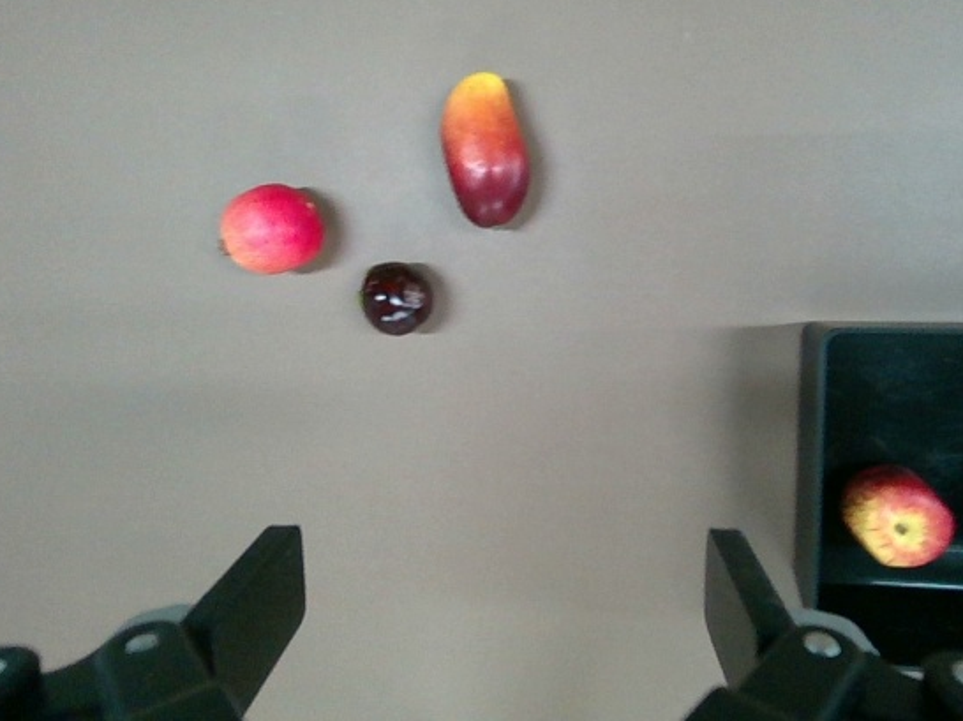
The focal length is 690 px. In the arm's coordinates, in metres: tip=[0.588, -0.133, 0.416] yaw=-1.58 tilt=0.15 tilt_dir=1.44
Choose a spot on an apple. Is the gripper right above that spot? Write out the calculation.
Apple: at (896, 517)
Where the gripper would land: (609, 342)
Offset right in the picture ≈ 0.210 m
Offset up in the picture ≈ -0.120 m
Picture right, in the arm's axes = (cos(yaw), sin(yaw)) = (cos(-1.58), sin(-1.58)) = (-0.009, -1.000)
Picture up, in the arm's axes = (-sin(yaw), cos(yaw)) = (1.000, -0.009)
Move = offset right · picture right + offset up · picture up = 0.210 · (-0.009, -1.000) + (-0.120) · (1.000, -0.009) = (-0.122, -0.209) m
Goal = tip + move = (0.588, -0.133) + (-0.122, -0.209) = (0.466, -0.342) m
Distance to move = √((-0.122)² + (-0.209)²) = 0.242 m
Lined up (within 0.02 m)? 0.242 ≥ 0.02, so no
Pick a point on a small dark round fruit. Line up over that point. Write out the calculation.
Small dark round fruit: at (394, 289)
Where the gripper would land: (609, 342)
Offset right in the picture ≈ -0.170 m
Offset up in the picture ≈ 0.050 m
Picture right, in the arm's axes = (cos(yaw), sin(yaw)) = (cos(-1.58), sin(-1.58)) = (-0.009, -1.000)
Picture up, in the arm's axes = (-sin(yaw), cos(yaw)) = (1.000, -0.009)
Move = offset right · picture right + offset up · picture up = -0.170 · (-0.009, -1.000) + 0.050 · (1.000, -0.009) = (0.052, 0.170) m
Goal = tip + move = (0.588, -0.133) + (0.052, 0.170) = (0.640, 0.037) m
Distance to move = √(0.052² + 0.170²) = 0.178 m
Lined up before the move (within 0.02 m)? 0.178 ≥ 0.02, so no
